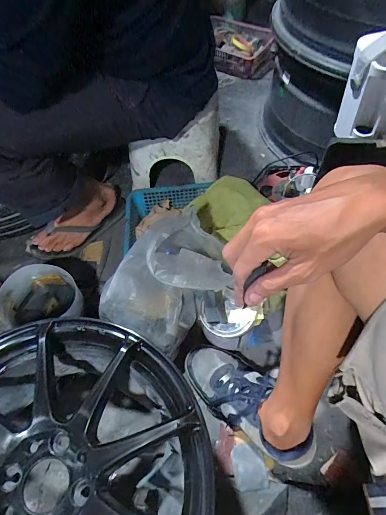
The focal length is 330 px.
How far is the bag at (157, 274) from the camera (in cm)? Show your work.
Edge pixels: (192, 207), (101, 319)
True size ≈ 26.1 cm
Size in pixels = sqrt((192 - 101)^2 + (319 - 207)^2) = 144 px
Depth = focal length * true size / size in pixels = 330 * 26.1 / 144 = 59.8 cm
